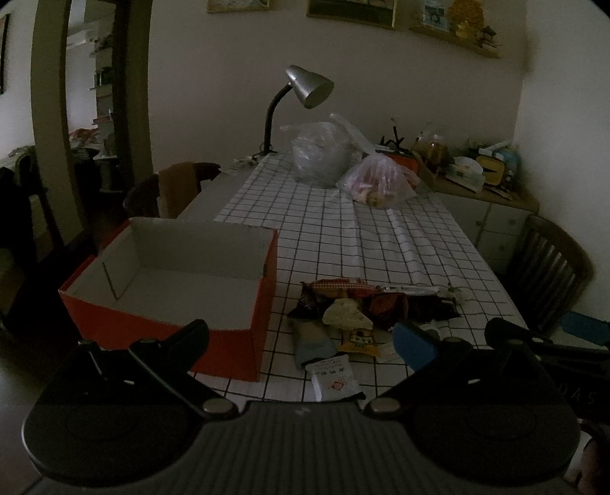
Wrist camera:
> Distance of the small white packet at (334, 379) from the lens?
around 32.8 centimetres
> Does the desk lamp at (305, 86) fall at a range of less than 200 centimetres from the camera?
yes
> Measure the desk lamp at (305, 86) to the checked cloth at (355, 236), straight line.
around 57.6 centimetres
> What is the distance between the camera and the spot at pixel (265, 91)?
around 110.2 centimetres
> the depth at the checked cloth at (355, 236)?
around 66.2 centimetres
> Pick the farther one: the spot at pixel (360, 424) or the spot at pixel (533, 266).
the spot at pixel (533, 266)
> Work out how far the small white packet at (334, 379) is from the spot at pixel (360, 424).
around 30.1 centimetres
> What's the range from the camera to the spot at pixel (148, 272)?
around 48.5 centimetres
